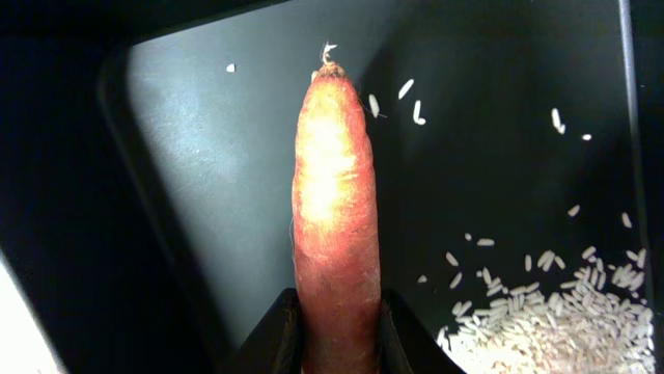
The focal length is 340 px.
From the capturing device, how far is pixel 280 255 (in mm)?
112

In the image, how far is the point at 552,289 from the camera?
5.09 inches

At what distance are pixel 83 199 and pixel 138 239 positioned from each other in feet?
0.073

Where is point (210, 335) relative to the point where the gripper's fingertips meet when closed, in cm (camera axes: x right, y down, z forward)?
(-4.2, 1.7, 1.9)

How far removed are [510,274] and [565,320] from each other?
35 millimetres

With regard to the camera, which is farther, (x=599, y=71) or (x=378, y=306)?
(x=599, y=71)

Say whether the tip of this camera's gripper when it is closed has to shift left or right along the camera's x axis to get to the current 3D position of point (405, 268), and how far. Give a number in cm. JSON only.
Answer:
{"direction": "right", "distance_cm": 2.6}

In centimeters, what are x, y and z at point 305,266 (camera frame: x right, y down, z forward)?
(-0.7, 1.9, 8.1)

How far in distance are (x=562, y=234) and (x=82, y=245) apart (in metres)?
0.153

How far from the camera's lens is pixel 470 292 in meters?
0.124

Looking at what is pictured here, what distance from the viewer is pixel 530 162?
0.389ft

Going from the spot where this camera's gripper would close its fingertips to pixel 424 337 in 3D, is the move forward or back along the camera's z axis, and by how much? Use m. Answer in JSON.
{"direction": "back", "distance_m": 0.030}

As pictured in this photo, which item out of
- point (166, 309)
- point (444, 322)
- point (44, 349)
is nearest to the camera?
point (44, 349)

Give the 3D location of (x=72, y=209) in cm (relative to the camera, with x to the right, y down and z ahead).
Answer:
(-6.2, 0.5, 7.8)

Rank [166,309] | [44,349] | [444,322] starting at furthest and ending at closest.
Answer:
[444,322] → [166,309] → [44,349]

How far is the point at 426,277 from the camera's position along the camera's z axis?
12.1cm

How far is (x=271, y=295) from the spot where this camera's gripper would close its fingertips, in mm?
28

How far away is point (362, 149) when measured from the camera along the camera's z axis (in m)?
0.079

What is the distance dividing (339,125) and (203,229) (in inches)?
2.34

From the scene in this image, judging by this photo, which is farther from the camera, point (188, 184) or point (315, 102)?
point (188, 184)

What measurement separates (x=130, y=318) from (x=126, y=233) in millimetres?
23

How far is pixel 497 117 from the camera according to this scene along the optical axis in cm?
11.4

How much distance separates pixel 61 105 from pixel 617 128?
175mm

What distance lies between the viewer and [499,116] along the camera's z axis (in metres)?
0.114

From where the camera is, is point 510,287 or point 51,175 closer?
point 51,175

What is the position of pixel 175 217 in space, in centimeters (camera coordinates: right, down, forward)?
(-5.0, 0.9, 10.6)

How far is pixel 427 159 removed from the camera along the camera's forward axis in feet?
0.372
